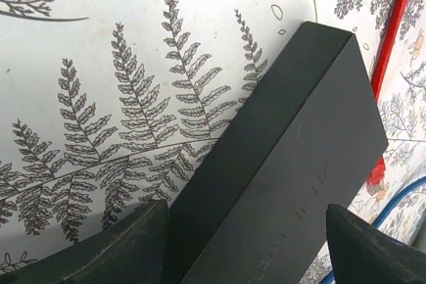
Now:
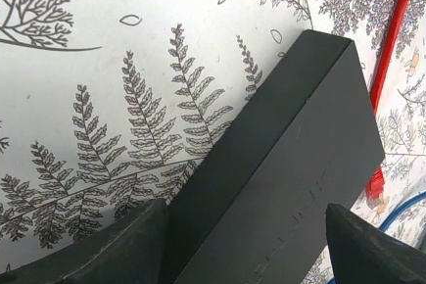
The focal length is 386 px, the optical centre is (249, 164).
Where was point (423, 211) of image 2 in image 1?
[422, 198]
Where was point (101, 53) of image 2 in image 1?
[88, 24]
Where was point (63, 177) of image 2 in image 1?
[48, 159]
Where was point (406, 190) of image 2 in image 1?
[406, 177]
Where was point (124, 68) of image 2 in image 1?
[114, 41]
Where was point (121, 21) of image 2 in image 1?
out of view
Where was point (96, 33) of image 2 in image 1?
[82, 2]
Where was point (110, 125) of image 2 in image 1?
[99, 104]
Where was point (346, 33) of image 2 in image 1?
[349, 12]
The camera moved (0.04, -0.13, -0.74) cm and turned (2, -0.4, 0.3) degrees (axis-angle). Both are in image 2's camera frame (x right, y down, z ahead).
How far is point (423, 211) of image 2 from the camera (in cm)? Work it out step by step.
Same point in image 1: (422, 198)
Lens distortion: small
Without the rotation = (422, 198) rotated by (-2, 0.4, -0.3) degrees = (426, 211)
Parallax in x = 426 - 423 = 3 px, too small to triangulate
Depth ≈ 46.2 cm
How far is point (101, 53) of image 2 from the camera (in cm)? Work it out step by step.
Same point in image 1: (88, 24)
Lens distortion: small
Without the rotation = (88, 24) rotated by (-2, 0.4, -0.3) degrees = (92, 40)
Parallax in y = 40 - 53 = -13 px
Pixels from centre = 40 - 164 = -124 px
Depth = (focal length × move down - pixels from centre × move ahead) / parallax = (386 × (-0.13) - (-124) × (-0.74)) / (-13) = (-50.18 - 91.76) / (-13) = -141.94 / (-13) = 10.9 cm
